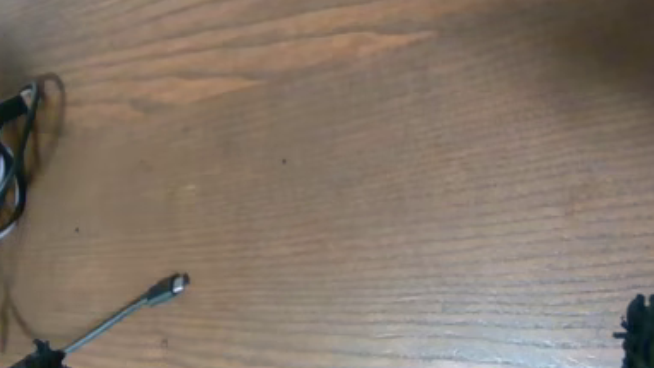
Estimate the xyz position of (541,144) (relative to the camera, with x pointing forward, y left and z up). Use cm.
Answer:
(24.0, -9.3, 1.7)

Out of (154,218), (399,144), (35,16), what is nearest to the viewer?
(399,144)

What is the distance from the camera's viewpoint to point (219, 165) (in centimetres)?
32.8

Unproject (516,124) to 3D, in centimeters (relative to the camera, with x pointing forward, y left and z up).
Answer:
(24.6, -8.4, 2.7)

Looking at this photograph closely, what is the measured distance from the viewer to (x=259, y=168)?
1.027 feet

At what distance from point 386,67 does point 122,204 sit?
0.199 metres

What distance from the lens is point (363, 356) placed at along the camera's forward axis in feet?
0.895

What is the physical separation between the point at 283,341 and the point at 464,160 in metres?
0.134

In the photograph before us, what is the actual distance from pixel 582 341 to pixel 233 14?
0.254 m

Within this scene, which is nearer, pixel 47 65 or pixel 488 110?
pixel 488 110

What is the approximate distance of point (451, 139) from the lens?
0.853ft

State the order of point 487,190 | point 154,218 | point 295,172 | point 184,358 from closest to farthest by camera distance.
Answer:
1. point 487,190
2. point 295,172
3. point 184,358
4. point 154,218

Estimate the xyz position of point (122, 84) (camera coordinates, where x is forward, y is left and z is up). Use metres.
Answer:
(0.376, 0.139, 0.067)

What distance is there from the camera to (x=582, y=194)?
0.230 metres

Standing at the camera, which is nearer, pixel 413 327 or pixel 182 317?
pixel 413 327

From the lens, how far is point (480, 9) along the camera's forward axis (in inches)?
10.17

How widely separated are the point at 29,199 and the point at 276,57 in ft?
0.773

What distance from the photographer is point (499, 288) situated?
0.244 metres

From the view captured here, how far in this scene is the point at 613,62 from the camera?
0.750 feet

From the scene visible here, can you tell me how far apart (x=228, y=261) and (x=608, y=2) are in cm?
22.9

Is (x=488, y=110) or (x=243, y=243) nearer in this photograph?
(x=488, y=110)

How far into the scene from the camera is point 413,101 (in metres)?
0.271

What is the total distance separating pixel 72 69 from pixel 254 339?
0.803ft
